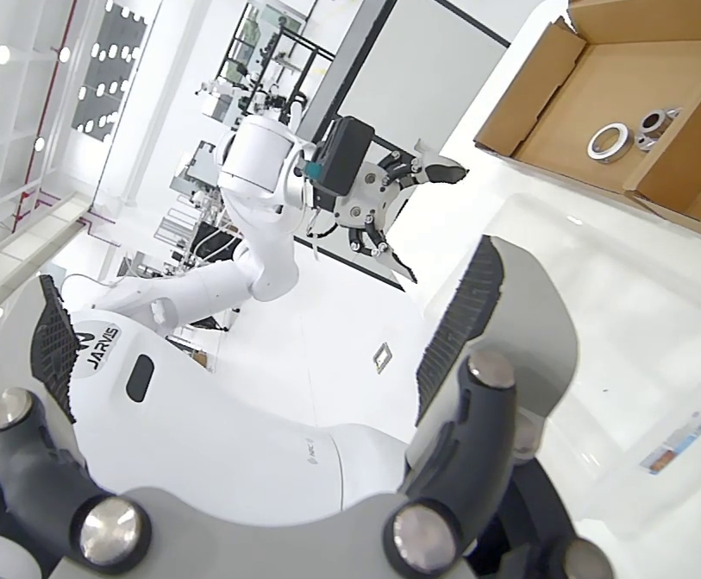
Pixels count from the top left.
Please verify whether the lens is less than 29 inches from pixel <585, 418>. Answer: yes
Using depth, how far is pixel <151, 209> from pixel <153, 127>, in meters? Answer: My estimate is 1.167 meters.
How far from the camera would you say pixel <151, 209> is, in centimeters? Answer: About 557.1 centimeters.
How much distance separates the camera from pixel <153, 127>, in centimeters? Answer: 520.4 centimeters.
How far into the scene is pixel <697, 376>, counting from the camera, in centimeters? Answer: It's about 39.0 centimeters away.
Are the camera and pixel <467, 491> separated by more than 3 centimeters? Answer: yes
